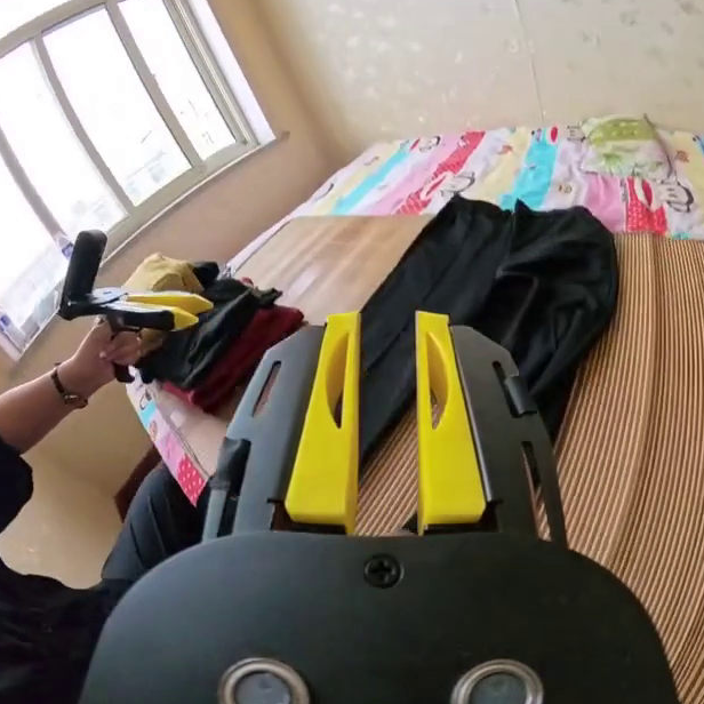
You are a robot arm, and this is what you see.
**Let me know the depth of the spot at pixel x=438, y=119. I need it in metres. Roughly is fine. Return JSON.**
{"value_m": 1.3}

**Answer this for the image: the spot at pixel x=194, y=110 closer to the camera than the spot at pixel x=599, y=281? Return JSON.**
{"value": false}

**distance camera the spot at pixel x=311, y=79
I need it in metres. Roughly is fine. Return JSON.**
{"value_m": 1.5}

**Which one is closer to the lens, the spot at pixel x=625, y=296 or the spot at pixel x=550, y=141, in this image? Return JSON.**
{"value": "spot at pixel x=625, y=296"}

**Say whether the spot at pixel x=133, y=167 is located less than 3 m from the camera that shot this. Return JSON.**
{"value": true}

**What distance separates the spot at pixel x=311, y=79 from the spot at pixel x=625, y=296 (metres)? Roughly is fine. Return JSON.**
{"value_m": 2.1}

